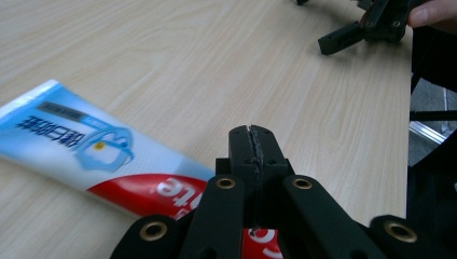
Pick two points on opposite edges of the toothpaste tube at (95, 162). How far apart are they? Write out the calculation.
Real size ≈ 4.3 cm
Edges: (82, 190), (117, 120)
Size in pixels = √((117 - 82)² + (190 - 120)²) = 78 px
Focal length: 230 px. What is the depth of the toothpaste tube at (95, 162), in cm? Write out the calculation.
Distance = focal length × real size / size in pixels = 230 × 4.3 / 78 = 12.7 cm
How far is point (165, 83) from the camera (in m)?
0.187
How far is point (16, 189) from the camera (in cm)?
12.5
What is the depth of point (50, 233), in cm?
11.9
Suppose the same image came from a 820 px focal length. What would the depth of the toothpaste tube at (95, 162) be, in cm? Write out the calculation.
Distance = focal length × real size / size in pixels = 820 × 4.3 / 78 = 45.2 cm
